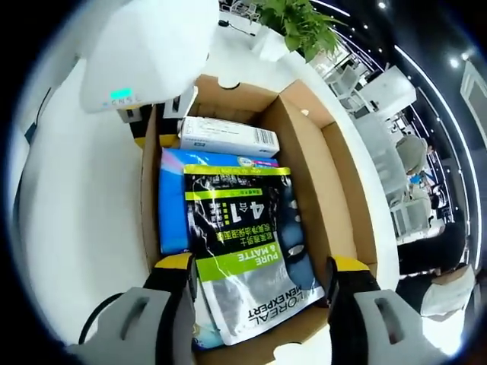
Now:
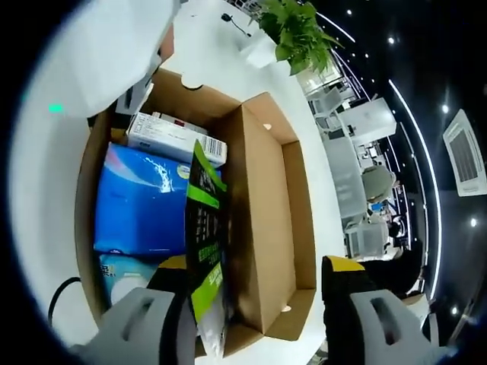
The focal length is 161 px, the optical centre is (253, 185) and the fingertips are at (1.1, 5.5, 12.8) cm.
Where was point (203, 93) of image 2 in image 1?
[242, 90]
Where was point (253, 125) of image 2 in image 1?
[294, 112]
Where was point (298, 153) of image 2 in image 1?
[338, 134]
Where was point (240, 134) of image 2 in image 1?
[285, 122]
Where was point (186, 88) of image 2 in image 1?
[224, 89]
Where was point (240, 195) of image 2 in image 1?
[302, 178]
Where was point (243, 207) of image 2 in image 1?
[306, 188]
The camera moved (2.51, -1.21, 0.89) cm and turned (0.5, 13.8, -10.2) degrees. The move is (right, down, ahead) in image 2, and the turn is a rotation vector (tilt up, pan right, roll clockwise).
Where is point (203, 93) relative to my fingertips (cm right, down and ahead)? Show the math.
Match in image 1: (242, 90)
Lens distortion: too large to triangulate
Depth ~ 16.2 cm
Right of the camera ~ -6.0 cm
Down from the camera ~ -11.1 cm
From the fingertips = (right, down, depth) - fingertips = (-6.0, -11.1, 16.2) - (1.1, 5.5, 12.8) = (-7.1, -16.6, 3.4) cm
Is that point where the fingertips would close? no
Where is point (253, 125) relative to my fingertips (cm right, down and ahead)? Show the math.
Match in image 1: (294, 112)
Lens distortion: too large to triangulate
Depth ~ 20.9 cm
Right of the camera ~ -0.1 cm
Down from the camera ~ -8.3 cm
From the fingertips = (right, down, depth) - fingertips = (-0.1, -8.3, 20.9) - (1.1, 5.5, 12.8) = (-1.2, -13.8, 8.1) cm
Is that point where the fingertips would close? no
